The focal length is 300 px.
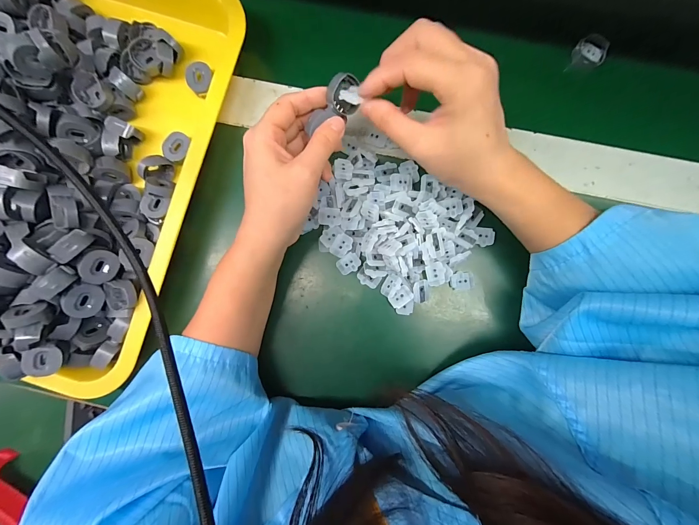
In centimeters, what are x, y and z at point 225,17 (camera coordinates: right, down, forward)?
(-11.1, -21.7, 26.6)

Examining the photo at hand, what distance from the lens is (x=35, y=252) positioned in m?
0.22

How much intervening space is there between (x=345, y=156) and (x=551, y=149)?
195 mm

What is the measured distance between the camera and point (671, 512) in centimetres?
12.5

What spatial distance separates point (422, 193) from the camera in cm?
27.2

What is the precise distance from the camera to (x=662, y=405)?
0.547ft

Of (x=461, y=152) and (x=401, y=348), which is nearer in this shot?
(x=461, y=152)

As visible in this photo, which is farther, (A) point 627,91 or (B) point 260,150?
(A) point 627,91

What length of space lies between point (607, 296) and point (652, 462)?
3.66 inches

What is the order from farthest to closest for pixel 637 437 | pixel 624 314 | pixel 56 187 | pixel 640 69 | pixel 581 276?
pixel 640 69 → pixel 56 187 → pixel 581 276 → pixel 624 314 → pixel 637 437

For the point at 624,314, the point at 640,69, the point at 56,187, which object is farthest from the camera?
the point at 640,69

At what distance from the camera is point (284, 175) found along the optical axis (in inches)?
8.23

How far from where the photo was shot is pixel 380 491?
0.585 ft

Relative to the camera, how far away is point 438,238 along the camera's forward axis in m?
0.26

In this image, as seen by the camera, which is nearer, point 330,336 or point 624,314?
point 624,314

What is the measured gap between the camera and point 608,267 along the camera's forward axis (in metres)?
0.21

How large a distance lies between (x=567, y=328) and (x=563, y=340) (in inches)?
0.44

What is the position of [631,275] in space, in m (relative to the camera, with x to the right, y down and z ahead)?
(0.190, 0.009, 0.202)

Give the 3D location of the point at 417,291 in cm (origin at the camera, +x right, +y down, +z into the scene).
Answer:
(6.2, 2.7, 27.3)

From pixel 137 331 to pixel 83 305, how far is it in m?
0.04

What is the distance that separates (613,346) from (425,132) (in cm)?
20.2

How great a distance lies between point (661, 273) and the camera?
195 millimetres

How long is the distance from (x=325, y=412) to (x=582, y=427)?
174 mm
